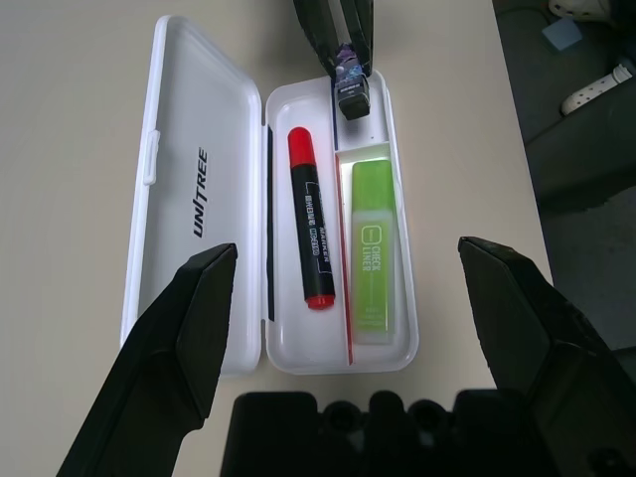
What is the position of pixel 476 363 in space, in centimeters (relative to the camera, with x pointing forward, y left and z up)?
(20.5, -8.4, -6.5)

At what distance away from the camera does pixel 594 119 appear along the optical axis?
369 mm

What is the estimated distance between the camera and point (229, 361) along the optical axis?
210 mm

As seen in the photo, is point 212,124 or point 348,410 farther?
point 212,124

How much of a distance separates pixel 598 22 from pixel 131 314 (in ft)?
4.273

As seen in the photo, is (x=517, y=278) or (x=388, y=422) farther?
(x=517, y=278)

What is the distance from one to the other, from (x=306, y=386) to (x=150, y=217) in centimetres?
12.6

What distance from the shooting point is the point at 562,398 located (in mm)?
76

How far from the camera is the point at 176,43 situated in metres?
0.215

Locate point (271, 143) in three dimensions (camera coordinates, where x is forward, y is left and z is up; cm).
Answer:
(27.6, 3.2, 6.9)

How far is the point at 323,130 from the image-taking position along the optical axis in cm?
27.3

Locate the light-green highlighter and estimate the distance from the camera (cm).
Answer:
(375,248), 22.7 cm

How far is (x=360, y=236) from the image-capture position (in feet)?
0.762

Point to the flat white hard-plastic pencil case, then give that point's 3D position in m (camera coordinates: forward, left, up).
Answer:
(204,129), at (0.228, 0.066, 0.065)

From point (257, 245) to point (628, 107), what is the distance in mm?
352

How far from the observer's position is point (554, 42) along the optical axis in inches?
39.88

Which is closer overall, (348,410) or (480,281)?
(348,410)

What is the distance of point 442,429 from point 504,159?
213 mm

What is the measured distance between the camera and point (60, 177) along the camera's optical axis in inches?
12.45
